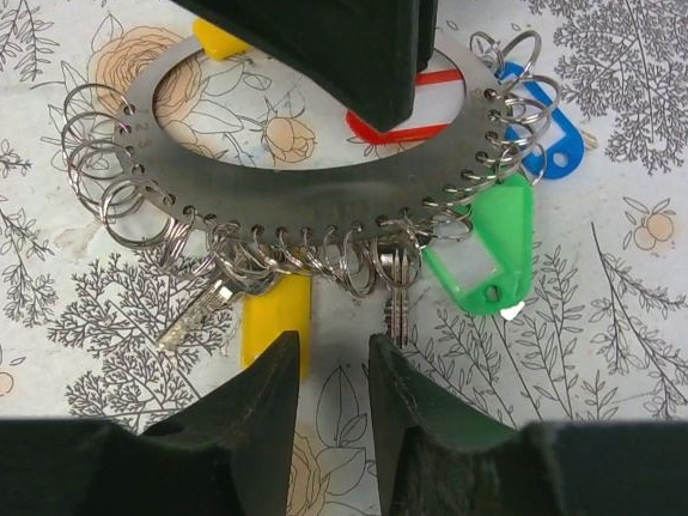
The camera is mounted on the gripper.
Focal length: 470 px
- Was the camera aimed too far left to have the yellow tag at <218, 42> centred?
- No
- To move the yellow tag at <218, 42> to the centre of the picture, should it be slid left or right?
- Right
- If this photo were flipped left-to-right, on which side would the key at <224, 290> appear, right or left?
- Right
